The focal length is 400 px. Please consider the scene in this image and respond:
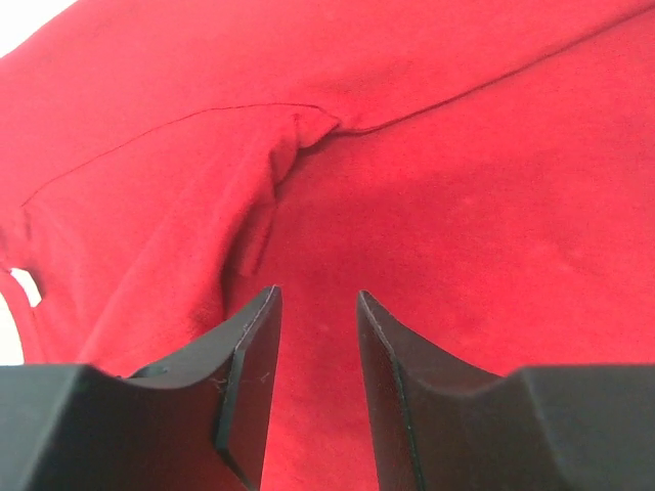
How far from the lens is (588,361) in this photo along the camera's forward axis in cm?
15.6

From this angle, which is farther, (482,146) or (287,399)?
(287,399)

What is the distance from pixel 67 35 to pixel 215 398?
0.811ft

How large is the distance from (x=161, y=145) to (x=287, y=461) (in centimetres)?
17.9

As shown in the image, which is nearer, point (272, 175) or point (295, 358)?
point (272, 175)

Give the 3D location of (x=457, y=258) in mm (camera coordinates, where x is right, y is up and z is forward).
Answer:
(58, -4, 167)

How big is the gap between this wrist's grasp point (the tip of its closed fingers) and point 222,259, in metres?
0.056

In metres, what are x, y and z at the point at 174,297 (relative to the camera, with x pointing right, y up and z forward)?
(-0.069, -0.023, 0.191)

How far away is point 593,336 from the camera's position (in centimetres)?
15.4

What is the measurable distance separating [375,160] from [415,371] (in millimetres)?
117

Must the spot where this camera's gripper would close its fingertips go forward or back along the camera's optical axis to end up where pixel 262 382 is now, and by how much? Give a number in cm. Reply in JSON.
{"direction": "back", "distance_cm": 3.8}

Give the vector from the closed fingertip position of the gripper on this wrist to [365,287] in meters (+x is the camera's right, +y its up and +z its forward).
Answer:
(0.022, 0.000, 0.033)

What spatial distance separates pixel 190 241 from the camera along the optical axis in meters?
0.190

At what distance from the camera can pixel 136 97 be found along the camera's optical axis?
213mm

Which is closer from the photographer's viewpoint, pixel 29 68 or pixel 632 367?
pixel 632 367

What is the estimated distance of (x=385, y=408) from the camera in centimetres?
8.6

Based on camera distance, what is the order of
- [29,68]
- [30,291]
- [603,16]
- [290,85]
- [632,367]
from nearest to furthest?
[632,367], [603,16], [290,85], [29,68], [30,291]

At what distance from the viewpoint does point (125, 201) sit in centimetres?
22.3

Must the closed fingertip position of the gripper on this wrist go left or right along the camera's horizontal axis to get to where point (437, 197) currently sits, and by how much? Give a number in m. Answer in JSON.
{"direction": "right", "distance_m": 0.050}

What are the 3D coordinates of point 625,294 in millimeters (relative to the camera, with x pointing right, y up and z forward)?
(115, -17, 148)

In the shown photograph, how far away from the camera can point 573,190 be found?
0.149m

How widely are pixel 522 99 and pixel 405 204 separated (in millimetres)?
58

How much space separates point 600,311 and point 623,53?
0.304 feet

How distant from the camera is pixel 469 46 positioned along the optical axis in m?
0.146

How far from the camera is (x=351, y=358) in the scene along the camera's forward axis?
0.622 feet

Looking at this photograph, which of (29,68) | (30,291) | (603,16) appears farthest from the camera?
(30,291)
